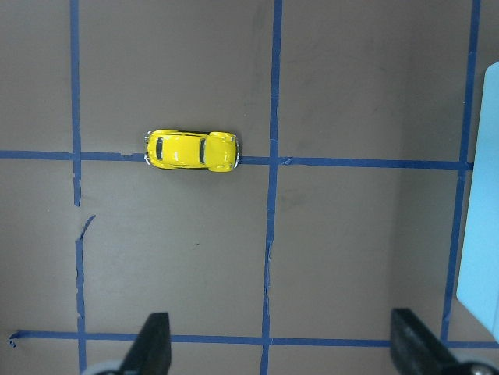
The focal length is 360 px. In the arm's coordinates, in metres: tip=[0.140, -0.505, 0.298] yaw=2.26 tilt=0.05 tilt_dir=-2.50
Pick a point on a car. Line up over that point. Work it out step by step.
Car: at (212, 151)
Spot straight below the gripper: (260, 218)
Gap right in the image: about -0.055 m
Gap up in the image: about 0.084 m
Image right, in the arm's axes = (cos(yaw), sin(yaw)) = (cos(2.26), sin(2.26)) = (-0.636, 0.772)
Image up, in the arm's axes = (-sin(yaw), cos(yaw)) = (-0.772, -0.636)
Move = gap right * image right + gap up * image up = -0.055 * (-0.636, 0.772) + 0.084 * (-0.772, -0.636) = (-0.030, -0.096) m
Goal = tip + move = (0.140, -0.505) + (-0.030, -0.096) = (0.110, -0.601) m
Distance to move = sqrt((-0.030)^2 + (-0.096)^2) = 0.101 m
Lined up before moving (within 0.02 m)? 0.101 >= 0.02, so no
